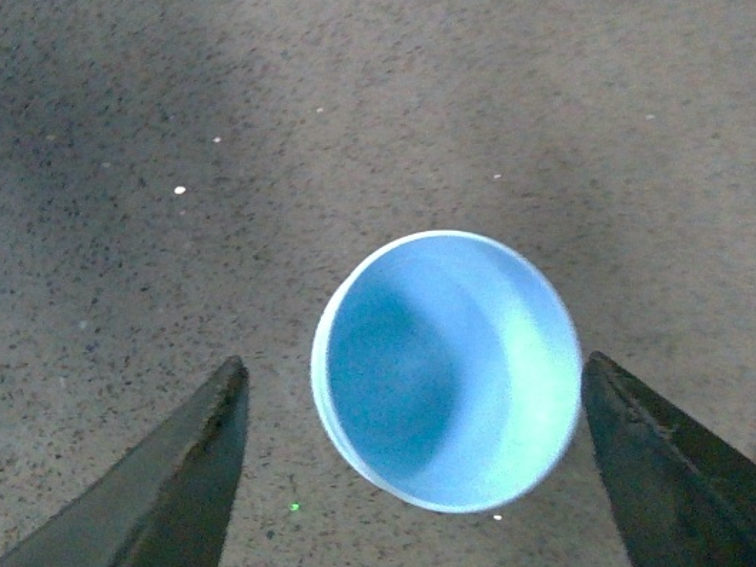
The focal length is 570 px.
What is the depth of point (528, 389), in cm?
18.0
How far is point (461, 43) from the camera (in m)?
0.304
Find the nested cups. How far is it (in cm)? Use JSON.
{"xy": [445, 368], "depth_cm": 23.5}
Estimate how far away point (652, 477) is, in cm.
8.0
